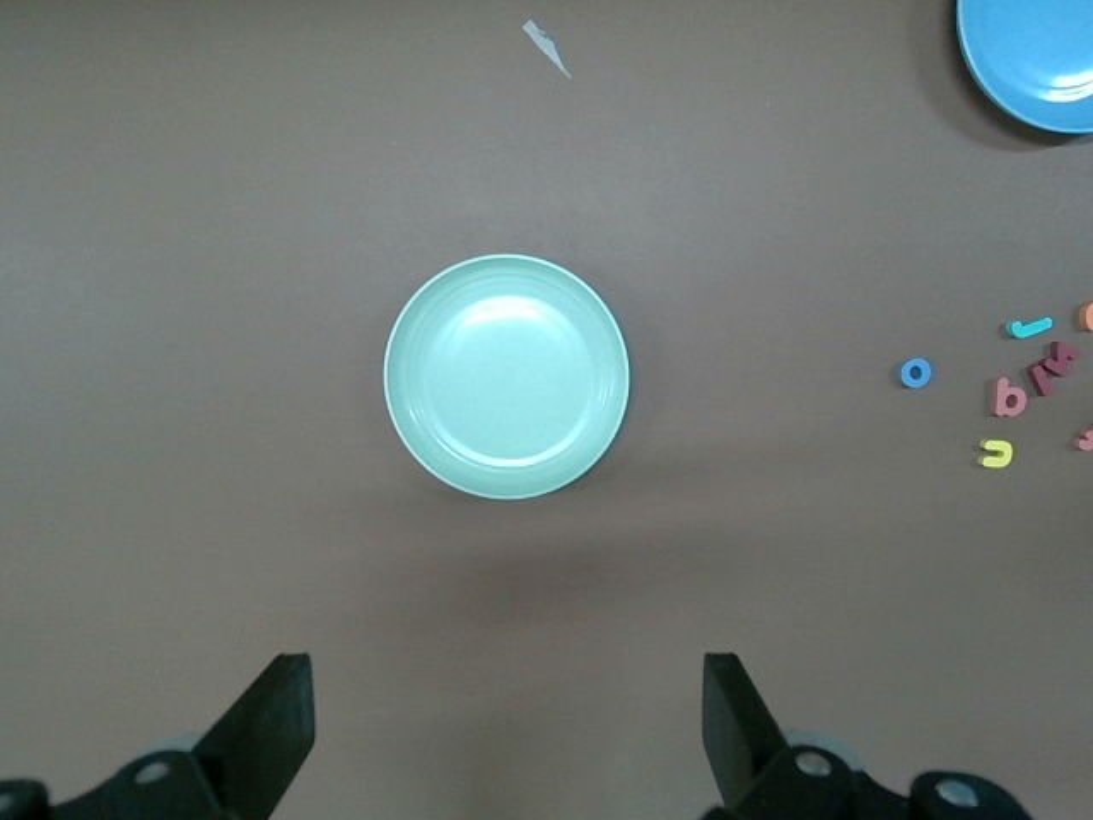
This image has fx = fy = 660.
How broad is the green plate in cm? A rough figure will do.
about 20 centimeters

